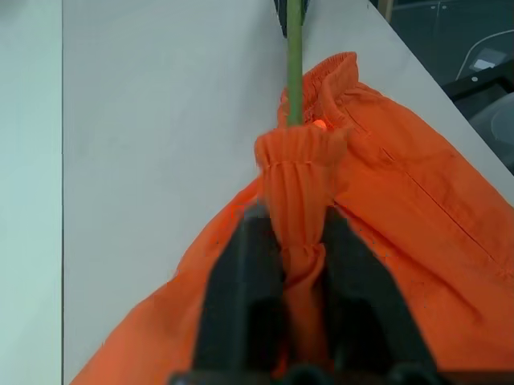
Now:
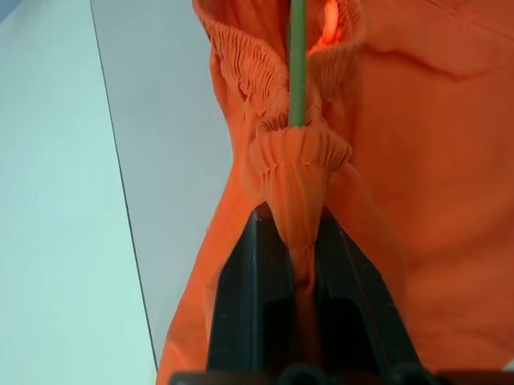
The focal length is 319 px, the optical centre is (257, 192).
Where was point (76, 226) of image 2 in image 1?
out of view
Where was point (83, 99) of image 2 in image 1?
[21, 125]
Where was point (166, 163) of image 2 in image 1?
[106, 209]
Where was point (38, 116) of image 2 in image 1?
out of view
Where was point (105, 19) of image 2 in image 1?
[67, 51]
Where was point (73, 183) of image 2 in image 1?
out of view
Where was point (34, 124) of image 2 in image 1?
out of view
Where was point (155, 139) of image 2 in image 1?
[98, 182]
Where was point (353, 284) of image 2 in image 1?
on the gripper
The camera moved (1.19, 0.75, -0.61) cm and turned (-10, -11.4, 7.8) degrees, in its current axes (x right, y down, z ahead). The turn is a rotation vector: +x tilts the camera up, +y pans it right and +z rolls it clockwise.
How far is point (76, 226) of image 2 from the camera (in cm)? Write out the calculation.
Match in image 1: out of view, so can't triangulate
Depth by eye: about 36.2 cm
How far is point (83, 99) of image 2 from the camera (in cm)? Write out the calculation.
Match in image 1: (21, 125)
Lens distortion: small
Without the rotation = (21, 125) rotated by (10, 11.4, -7.8) degrees = (91, 103)
Disparity in x = 91 - 83 = 8 px, too small to triangulate
Depth by eye: about 42.1 cm
